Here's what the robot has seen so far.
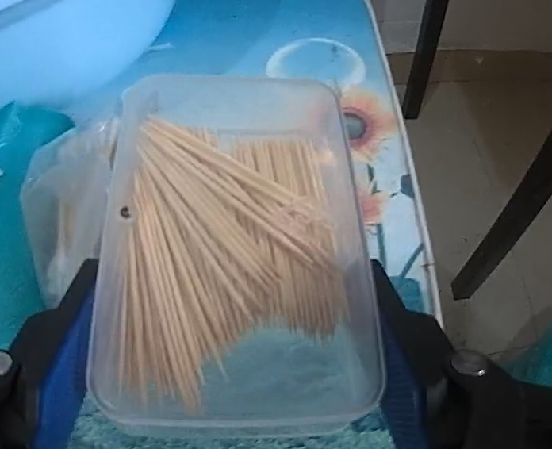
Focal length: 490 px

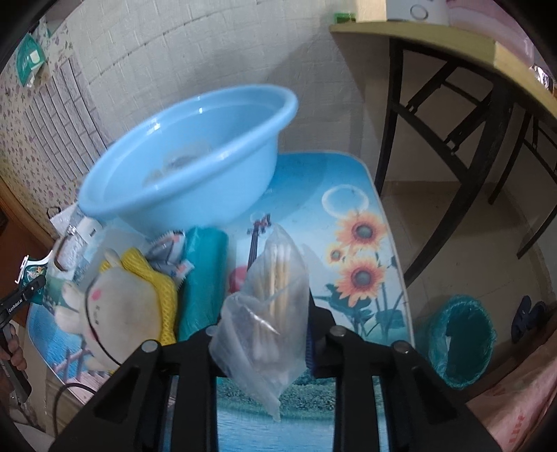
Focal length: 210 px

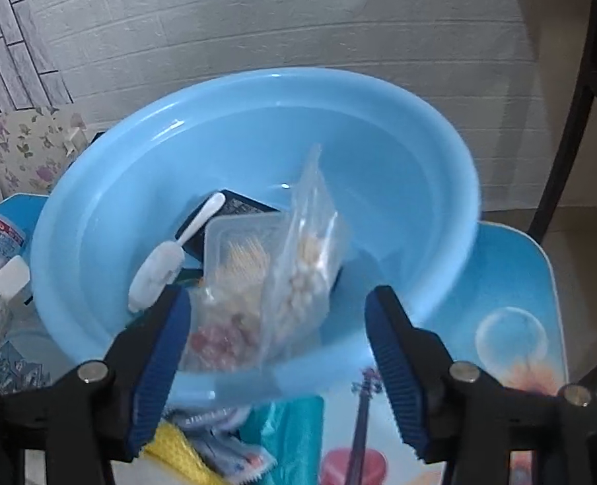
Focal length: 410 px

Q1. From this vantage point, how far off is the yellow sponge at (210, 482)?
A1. 6.3 inches

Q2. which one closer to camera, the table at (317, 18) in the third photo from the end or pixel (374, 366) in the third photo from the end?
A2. pixel (374, 366) in the third photo from the end

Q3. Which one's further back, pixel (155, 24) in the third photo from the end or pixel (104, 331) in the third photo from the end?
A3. pixel (155, 24) in the third photo from the end

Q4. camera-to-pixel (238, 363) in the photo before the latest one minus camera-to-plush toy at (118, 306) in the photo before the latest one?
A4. -1.4 inches

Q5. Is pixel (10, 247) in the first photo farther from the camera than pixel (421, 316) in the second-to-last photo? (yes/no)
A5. no

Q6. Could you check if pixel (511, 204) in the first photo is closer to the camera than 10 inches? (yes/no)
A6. no

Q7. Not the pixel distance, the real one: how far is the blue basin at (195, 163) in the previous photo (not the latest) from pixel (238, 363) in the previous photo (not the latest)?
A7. 4.1 inches

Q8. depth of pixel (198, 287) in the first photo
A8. 4.4 inches

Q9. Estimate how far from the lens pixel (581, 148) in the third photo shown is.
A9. 27.9 inches

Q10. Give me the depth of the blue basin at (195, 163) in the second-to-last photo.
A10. 4.5 inches

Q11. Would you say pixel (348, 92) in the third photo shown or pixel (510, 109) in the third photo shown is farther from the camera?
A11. pixel (510, 109) in the third photo shown

